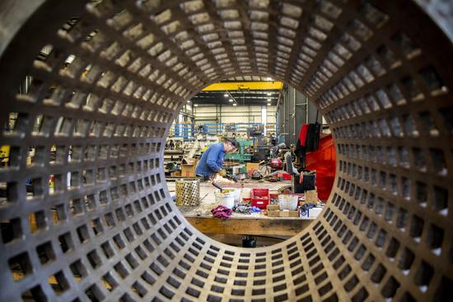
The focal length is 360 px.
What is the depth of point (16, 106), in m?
1.827
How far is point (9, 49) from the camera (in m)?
1.740
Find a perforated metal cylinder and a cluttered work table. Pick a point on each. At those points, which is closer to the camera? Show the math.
Perforated metal cylinder: at (188, 192), depth ≈ 430.2 cm
Cluttered work table: at (240, 218), depth ≈ 382.5 cm
Comparison: 382.5 < 430.2
Closer: cluttered work table
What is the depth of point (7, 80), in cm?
176.8
